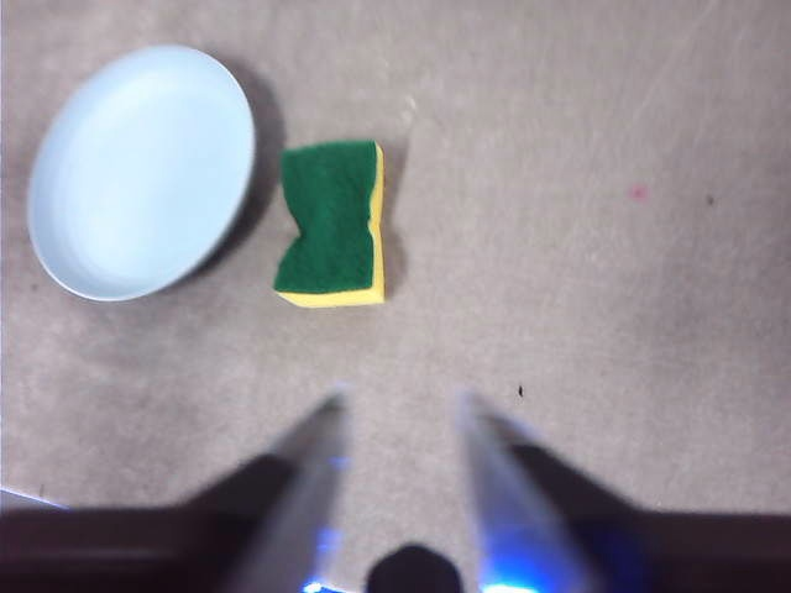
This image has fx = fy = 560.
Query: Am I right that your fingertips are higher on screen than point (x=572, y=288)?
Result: No
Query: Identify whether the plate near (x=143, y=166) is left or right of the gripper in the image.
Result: Left
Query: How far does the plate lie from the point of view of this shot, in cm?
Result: 43.4 centimetres
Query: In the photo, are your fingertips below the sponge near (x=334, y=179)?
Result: Yes
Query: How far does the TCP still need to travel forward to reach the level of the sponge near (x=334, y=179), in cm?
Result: 23.2 centimetres
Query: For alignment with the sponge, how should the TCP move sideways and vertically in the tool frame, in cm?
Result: Left by 4.3 centimetres, up by 1.4 centimetres
